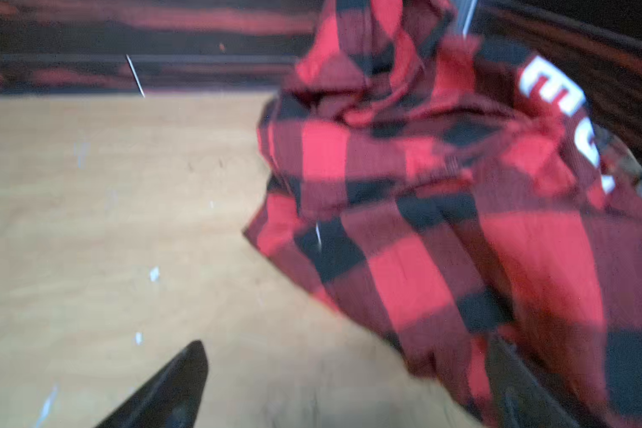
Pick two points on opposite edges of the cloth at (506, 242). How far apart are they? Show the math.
Physical size ≈ 17.6 cm
Opposite edges: (411, 371), (593, 127)
Apparent size = √((593 - 411)² + (371 - 127)²) = 304 px
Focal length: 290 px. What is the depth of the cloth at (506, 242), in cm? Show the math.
Distance from the camera = focal length × physical size / apparent size = 290 × 17.6 / 304 = 16.8 cm
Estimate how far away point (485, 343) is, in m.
0.145
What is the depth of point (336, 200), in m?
0.195
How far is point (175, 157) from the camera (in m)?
0.322
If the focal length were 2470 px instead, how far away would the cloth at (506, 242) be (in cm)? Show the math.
Distance from the camera = focal length × physical size / apparent size = 2470 × 17.6 / 304 = 143.0 cm
